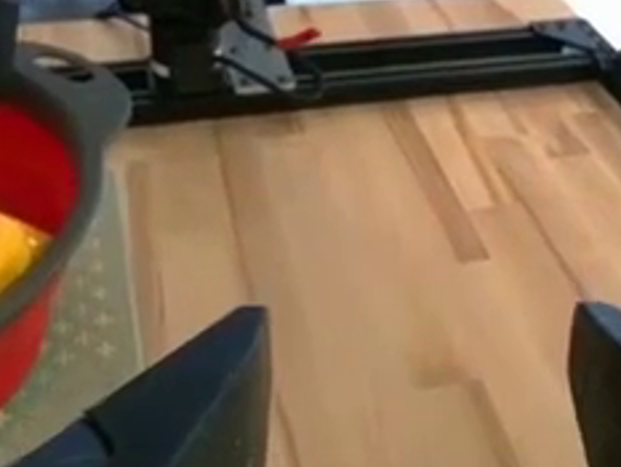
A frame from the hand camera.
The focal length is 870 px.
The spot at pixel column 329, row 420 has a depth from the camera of 49.1 cm.
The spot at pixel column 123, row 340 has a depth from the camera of 35.1 cm.
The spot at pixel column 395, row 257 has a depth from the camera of 59.2 cm.
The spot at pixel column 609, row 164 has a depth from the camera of 67.5 cm.
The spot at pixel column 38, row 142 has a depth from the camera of 34.7 cm.
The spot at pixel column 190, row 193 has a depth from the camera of 64.3 cm.
